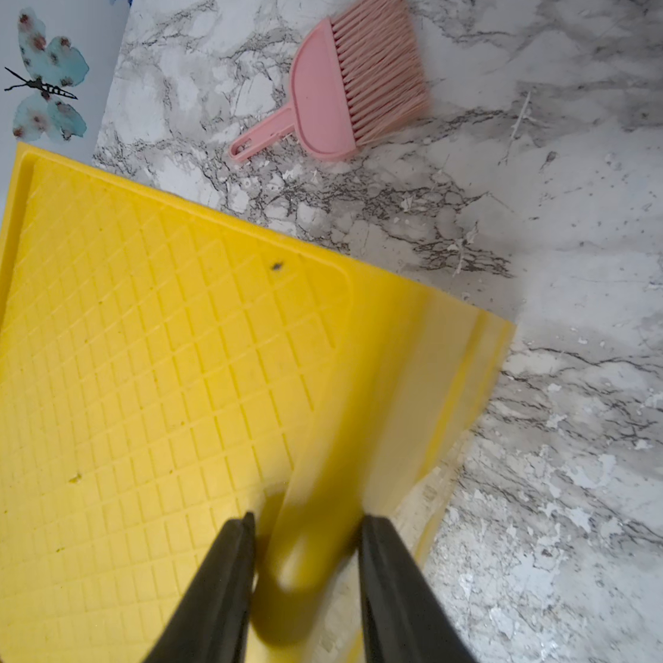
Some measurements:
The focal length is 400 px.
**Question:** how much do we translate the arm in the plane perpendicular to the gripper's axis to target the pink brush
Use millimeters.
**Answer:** 39 mm to the right; 100 mm up

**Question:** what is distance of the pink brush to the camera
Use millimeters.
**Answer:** 334 mm

